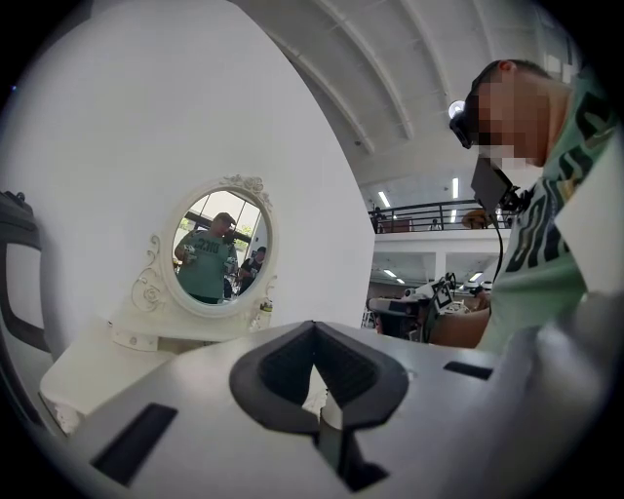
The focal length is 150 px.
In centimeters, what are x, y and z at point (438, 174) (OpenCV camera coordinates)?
(389.2, -233.2, 340.9)

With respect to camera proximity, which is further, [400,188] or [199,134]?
[400,188]

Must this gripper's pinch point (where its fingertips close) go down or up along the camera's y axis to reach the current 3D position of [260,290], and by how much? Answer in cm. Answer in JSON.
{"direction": "down", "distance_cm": 16.0}

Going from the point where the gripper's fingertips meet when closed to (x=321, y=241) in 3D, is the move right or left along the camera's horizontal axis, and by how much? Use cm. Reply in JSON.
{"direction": "right", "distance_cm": 6.1}

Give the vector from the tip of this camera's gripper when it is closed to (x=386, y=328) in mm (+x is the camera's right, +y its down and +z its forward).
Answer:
(158, 122, 174)

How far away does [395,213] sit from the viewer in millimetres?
3619

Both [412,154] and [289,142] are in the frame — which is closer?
[289,142]

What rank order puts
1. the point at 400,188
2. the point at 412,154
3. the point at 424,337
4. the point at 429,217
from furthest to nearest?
1. the point at 400,188
2. the point at 412,154
3. the point at 429,217
4. the point at 424,337

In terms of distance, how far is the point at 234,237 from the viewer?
67.4cm

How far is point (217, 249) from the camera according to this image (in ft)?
2.027

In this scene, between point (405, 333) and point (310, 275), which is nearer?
point (405, 333)

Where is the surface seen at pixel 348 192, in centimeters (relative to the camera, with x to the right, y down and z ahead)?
(36.8, -58.3, 139.7)

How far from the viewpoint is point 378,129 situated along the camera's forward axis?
352.8 cm

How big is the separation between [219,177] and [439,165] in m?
5.333

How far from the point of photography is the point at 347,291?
1.369 meters

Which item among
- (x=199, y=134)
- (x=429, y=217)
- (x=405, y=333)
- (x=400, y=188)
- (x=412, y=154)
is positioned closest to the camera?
(x=405, y=333)

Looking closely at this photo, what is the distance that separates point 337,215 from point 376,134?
178.70 inches

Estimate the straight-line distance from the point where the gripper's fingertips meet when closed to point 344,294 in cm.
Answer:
130.4

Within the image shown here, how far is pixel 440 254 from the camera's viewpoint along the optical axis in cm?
241.4

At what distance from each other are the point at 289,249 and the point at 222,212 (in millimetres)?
410

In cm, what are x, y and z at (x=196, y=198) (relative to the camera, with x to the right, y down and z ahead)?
(-49.1, -22.2, 51.4)

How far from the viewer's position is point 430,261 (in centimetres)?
336.9

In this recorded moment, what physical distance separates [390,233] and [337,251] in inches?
106.13

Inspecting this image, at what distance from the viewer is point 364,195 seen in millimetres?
5317

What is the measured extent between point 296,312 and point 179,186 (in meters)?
0.916

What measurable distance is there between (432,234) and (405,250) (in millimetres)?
694

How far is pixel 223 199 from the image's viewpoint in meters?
0.621
